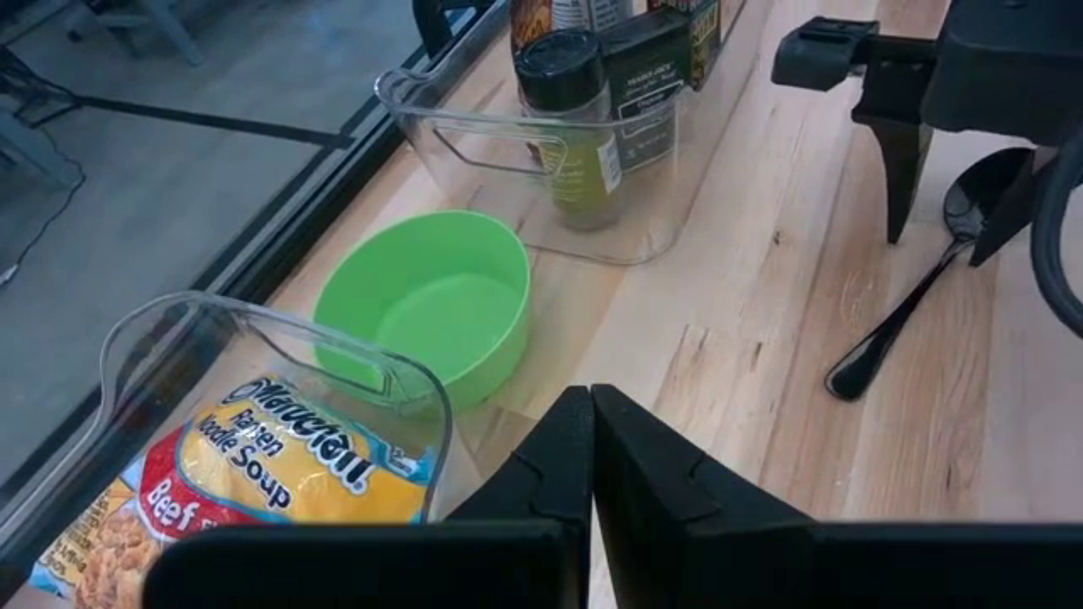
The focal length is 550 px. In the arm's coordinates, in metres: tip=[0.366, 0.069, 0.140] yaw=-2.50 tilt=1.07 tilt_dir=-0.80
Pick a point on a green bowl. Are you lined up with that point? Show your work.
Green bowl: pixel (427, 308)
Spot straight below the gripper: (656, 590)
Error right in the image ≈ -0.117 m
Error up in the image ≈ 0.161 m
Image right, in the arm's axes = (cos(yaw), sin(yaw)) = (cos(-2.50), sin(-2.50)) = (-0.801, -0.598)
Image up, in the arm's axes = (-sin(yaw), cos(yaw)) = (0.598, -0.801)
Move = error right × image right + error up × image up = -0.117 × (-0.801, -0.598) + 0.161 × (0.598, -0.801) = (0.190, -0.059) m
Target = tip + move = (0.366, 0.069) + (0.190, -0.059) = (0.556, 0.010) m
Distance to move = √(0.190² + (-0.059)²) = 0.199 m
Lined up (within 0.02 m)? 0.199 ≥ 0.02, so no
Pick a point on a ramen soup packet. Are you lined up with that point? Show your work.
Ramen soup packet: pixel (256, 474)
Spot straight below the gripper: (656, 590)
Error right in the image ≈ -0.122 m
Error up in the image ≈ 0.020 m
Image right, in the arm's axes = (cos(yaw), sin(yaw)) = (cos(-2.50), sin(-2.50)) = (-0.801, -0.598)
Image up, in the arm's axes = (-sin(yaw), cos(yaw)) = (0.598, -0.801)
Move = error right × image right + error up × image up = -0.122 × (-0.801, -0.598) + 0.020 × (0.598, -0.801) = (0.110, 0.057) m
Target = tip + move = (0.366, 0.069) + (0.110, 0.057) = (0.476, 0.126) m
Distance to move = √(0.110² + 0.057²) = 0.124 m
Lined up (within 0.02 m)? 0.124 ≥ 0.02, so no
